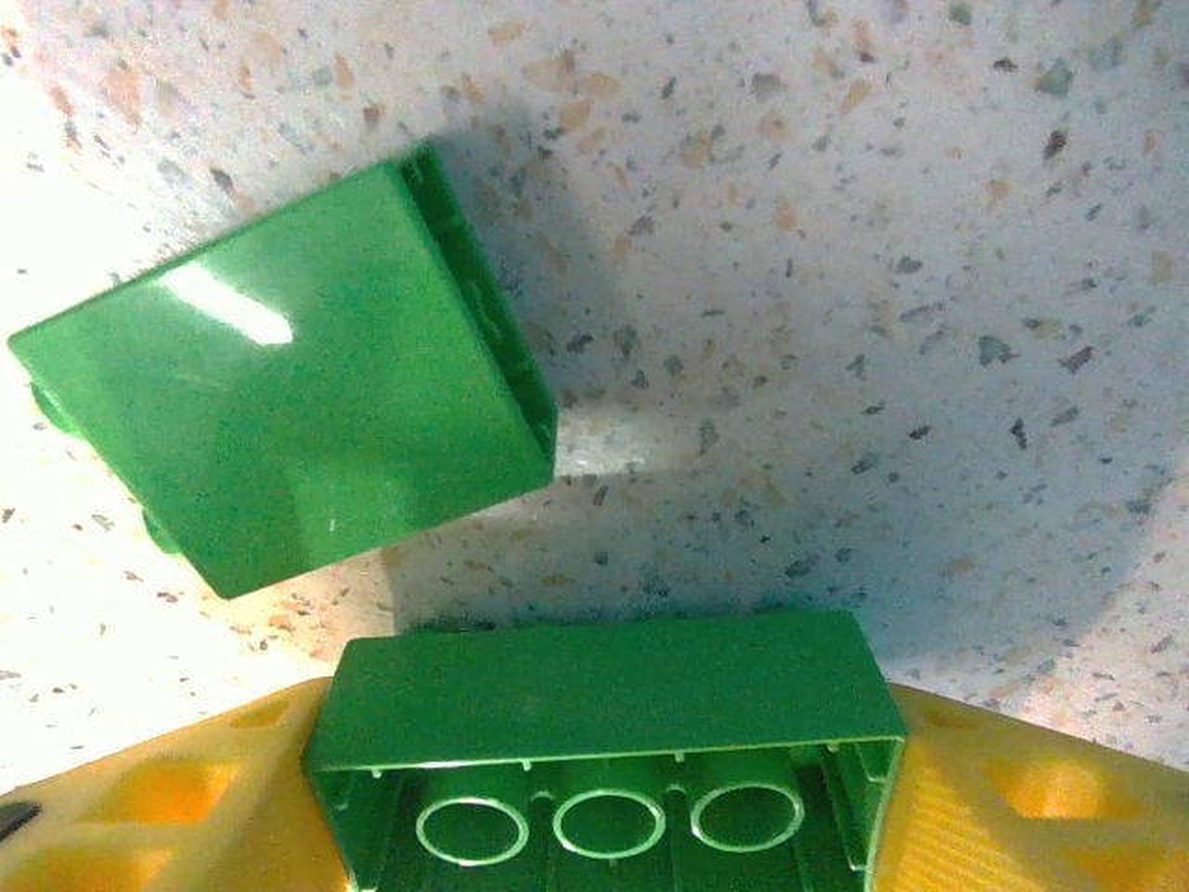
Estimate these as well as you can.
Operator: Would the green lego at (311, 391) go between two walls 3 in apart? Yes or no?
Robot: Yes
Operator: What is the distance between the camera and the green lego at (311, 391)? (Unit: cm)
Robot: 6
